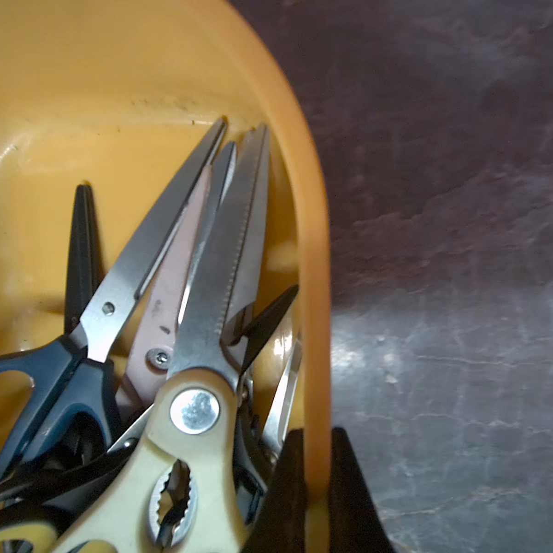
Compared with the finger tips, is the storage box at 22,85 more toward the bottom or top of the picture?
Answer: top
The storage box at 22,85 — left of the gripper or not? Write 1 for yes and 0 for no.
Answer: 1
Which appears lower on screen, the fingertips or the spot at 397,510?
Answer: the spot at 397,510
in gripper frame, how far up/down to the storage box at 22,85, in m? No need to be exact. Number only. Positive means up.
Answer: 0.09
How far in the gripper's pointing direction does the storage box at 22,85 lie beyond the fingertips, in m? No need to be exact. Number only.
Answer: 0.07
